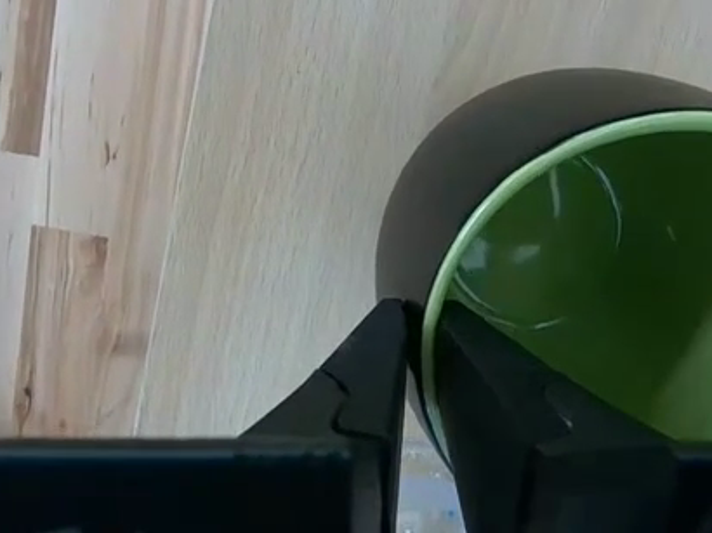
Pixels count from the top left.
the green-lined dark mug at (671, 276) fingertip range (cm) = 8.0
